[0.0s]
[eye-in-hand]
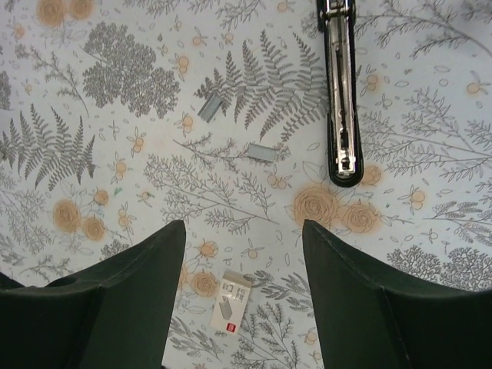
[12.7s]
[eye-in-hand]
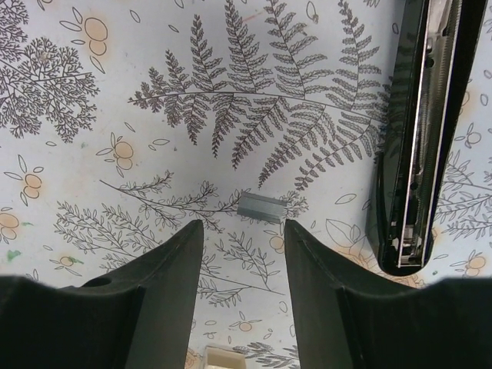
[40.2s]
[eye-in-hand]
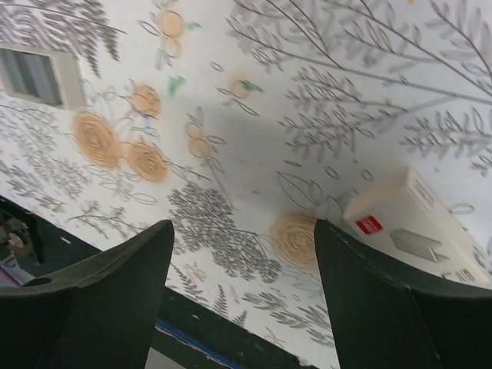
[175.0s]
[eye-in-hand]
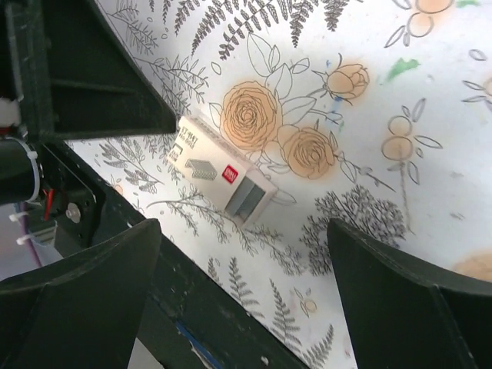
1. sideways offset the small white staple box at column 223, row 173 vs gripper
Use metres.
left by 0.012
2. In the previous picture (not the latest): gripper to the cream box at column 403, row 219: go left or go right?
right
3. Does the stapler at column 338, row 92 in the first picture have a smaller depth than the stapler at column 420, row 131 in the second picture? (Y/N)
N
